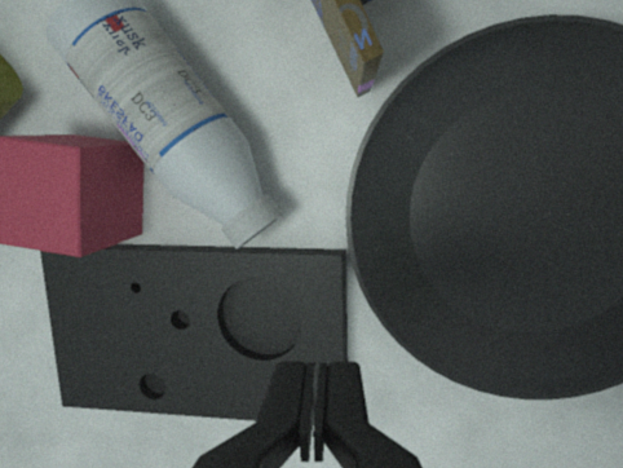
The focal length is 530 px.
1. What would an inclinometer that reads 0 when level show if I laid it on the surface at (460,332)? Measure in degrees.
21°
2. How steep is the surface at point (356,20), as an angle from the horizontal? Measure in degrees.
11°
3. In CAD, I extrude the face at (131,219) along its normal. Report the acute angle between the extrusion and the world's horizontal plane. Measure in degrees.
0°
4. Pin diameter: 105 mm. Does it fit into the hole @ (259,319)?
no
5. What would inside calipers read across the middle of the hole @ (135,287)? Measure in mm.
7 mm
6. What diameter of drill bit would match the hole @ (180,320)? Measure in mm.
12 mm
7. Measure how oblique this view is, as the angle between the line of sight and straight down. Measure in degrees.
18°
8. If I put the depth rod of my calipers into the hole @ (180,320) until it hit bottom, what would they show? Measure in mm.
10 mm
